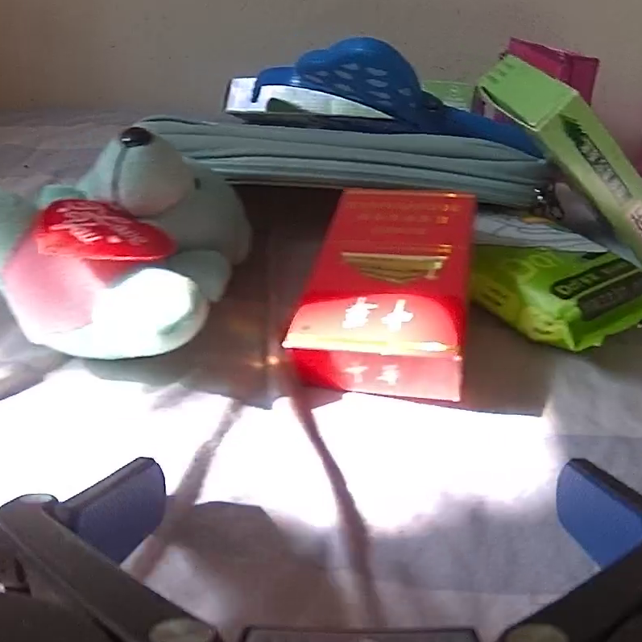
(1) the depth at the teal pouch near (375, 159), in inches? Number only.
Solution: 11.0
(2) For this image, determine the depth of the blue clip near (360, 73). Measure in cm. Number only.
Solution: 27.7
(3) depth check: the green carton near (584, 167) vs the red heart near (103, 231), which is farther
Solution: green carton
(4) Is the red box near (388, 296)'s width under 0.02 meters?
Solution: No.
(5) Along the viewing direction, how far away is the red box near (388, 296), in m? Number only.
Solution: 0.193
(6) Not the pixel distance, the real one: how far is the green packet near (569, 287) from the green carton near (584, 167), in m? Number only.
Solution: 0.061
